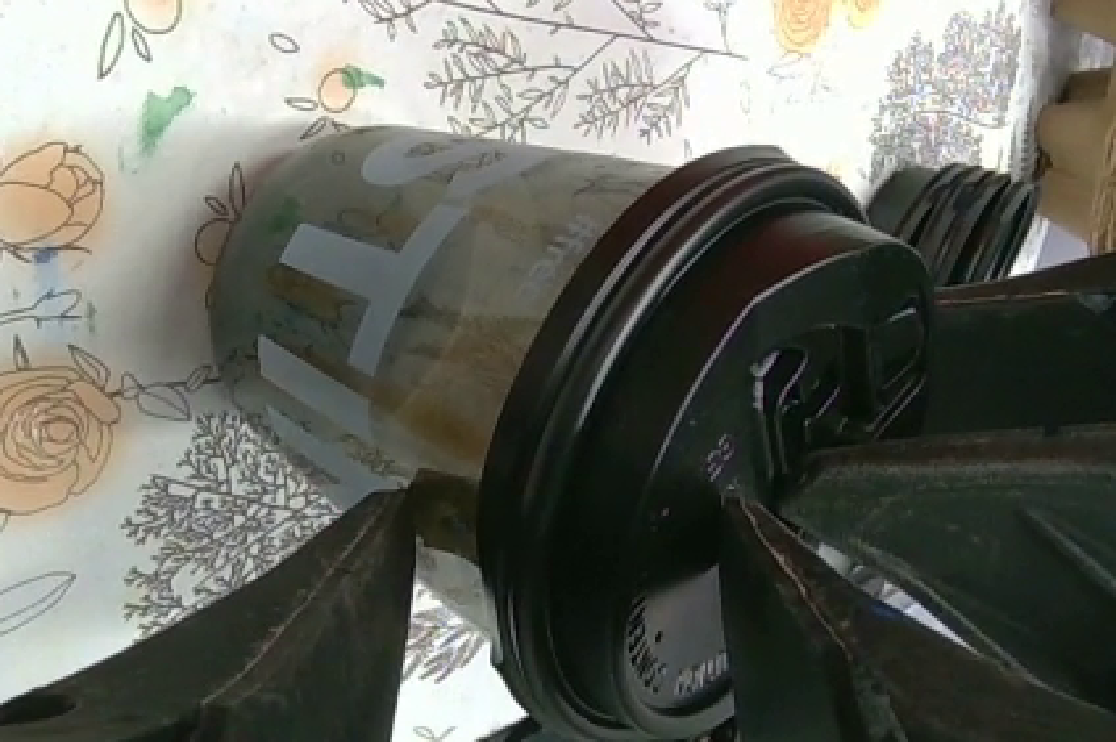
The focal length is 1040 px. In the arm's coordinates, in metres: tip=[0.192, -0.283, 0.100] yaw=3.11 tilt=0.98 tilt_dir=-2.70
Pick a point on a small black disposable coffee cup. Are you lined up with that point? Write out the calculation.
Small black disposable coffee cup: pixel (372, 309)
Where the gripper would land if lowered straight down: (303, 408)
Offset right in the image ~ -0.003 m
Offset up in the image ~ 0.025 m
Image right, in the arm's axes = (cos(yaw), sin(yaw)) = (cos(3.11), sin(3.11)) = (-1.000, 0.032)
Image up, in the arm's axes = (-sin(yaw), cos(yaw)) = (-0.032, -1.000)
Move = offset right * image right + offset up * image up = -0.003 * (-1.000, 0.032) + 0.025 * (-0.032, -1.000) = (0.002, -0.025) m
Goal = tip + move = (0.192, -0.283) + (0.002, -0.025) = (0.194, -0.308) m
Length of the move = sqrt(0.002**2 + (-0.025)**2) = 0.025 m
Lined up (within 0.02 m)? 0.025 >= 0.02, so no
